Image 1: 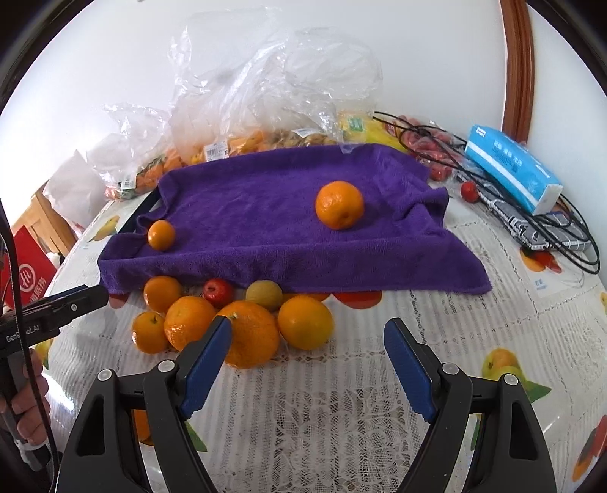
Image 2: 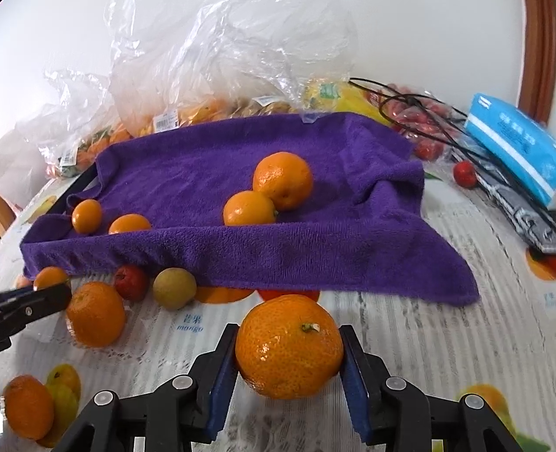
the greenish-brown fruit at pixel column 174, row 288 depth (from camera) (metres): 0.143
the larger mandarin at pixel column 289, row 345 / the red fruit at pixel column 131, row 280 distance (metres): 0.118
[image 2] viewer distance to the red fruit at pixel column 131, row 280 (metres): 0.150
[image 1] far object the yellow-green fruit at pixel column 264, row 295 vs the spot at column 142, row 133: spot at column 142, row 133
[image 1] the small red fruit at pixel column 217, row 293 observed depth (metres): 0.160
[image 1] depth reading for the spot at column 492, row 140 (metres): 0.220
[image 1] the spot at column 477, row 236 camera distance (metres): 0.196
